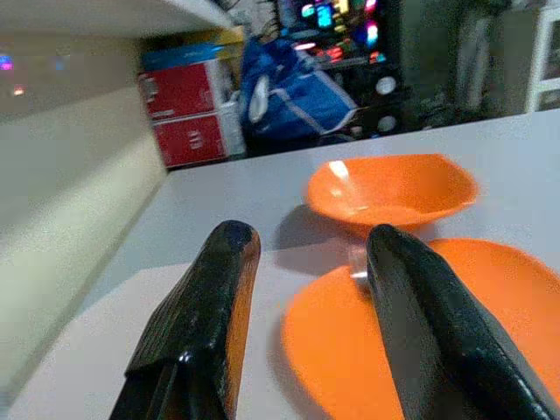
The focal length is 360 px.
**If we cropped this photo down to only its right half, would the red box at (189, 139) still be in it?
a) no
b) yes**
a

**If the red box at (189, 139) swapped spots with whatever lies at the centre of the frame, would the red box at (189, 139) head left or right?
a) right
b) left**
a

